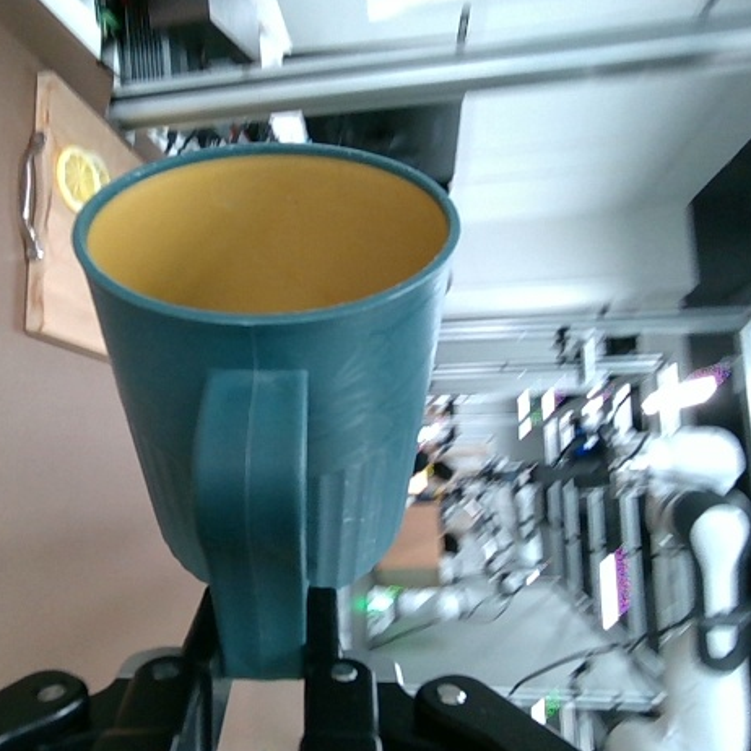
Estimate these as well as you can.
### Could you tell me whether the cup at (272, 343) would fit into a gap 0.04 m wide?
No

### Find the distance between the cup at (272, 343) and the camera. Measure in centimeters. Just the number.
9.8

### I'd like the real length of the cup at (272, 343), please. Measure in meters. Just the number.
0.105

